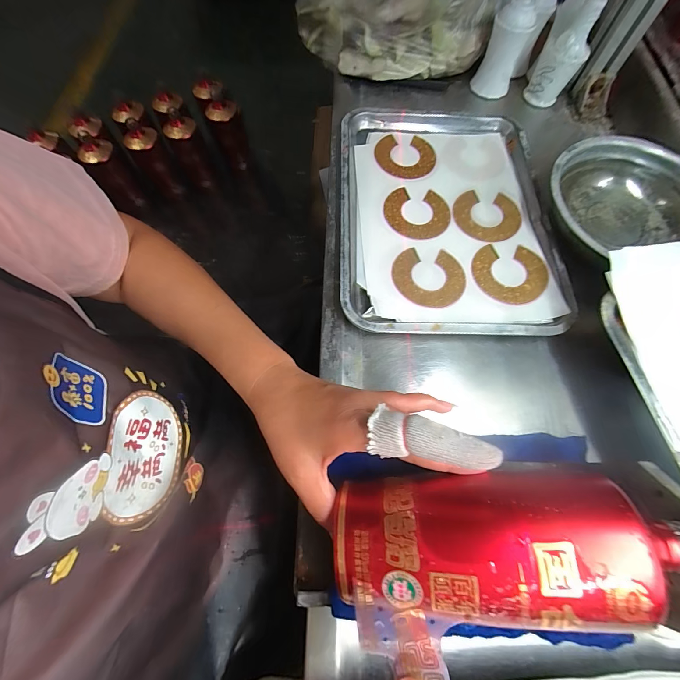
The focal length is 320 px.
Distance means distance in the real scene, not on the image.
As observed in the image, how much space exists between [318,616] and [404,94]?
68.7 cm

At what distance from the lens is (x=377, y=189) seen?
0.423 m

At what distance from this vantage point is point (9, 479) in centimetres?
13.5

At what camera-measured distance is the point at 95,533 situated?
0.186 metres

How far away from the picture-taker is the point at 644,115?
0.494 metres

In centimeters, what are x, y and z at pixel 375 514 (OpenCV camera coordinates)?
(2.2, 11.0, 20.2)

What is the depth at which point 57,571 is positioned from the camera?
16.5 cm

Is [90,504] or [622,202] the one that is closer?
[90,504]

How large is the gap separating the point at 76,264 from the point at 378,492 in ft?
0.905

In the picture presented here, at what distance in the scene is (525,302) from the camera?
0.364m

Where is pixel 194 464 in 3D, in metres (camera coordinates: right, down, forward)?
(-0.114, 0.097, 0.250)

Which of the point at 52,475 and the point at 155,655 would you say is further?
the point at 155,655

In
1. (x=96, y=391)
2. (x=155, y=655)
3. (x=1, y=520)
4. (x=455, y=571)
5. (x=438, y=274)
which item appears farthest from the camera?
(x=438, y=274)

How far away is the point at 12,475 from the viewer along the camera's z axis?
5.37 inches

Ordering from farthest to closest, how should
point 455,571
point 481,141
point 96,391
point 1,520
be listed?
point 481,141, point 96,391, point 455,571, point 1,520

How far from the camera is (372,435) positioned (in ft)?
0.606

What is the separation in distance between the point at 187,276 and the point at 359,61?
44.6 centimetres

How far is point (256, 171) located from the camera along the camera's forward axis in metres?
0.922

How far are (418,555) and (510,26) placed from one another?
663mm

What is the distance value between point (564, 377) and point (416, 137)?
37.7 cm

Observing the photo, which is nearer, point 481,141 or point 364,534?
point 364,534

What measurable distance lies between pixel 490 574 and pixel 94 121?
1135mm

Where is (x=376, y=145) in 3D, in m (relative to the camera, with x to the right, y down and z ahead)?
(0.052, -0.279, 0.458)
